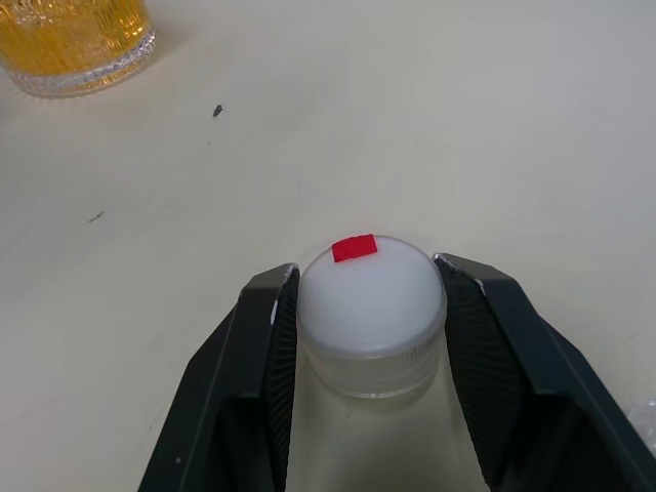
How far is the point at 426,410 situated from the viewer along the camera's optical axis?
0.299ft

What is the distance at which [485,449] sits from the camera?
7.2 centimetres

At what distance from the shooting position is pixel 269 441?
0.06 meters

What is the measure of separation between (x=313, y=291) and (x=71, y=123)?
14.3 centimetres

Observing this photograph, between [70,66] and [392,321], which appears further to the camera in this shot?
[70,66]

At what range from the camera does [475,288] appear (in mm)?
75

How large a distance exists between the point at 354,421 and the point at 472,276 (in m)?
0.04

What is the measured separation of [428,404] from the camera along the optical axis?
92 mm

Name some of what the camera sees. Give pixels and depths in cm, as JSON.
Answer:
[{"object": "cap", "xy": [371, 310], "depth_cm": 8.5}]

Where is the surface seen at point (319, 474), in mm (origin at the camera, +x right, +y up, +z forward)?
(-2, -49, 85)

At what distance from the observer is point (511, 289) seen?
0.234 ft

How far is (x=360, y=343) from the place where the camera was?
0.265 feet

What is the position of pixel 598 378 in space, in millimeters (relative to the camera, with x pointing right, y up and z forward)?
(40, -20, 59)

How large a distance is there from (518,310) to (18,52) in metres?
0.21

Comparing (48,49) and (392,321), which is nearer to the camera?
(392,321)

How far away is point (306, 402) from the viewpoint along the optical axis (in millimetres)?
93

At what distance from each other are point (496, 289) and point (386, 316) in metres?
0.02

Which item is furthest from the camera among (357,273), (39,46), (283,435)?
(39,46)
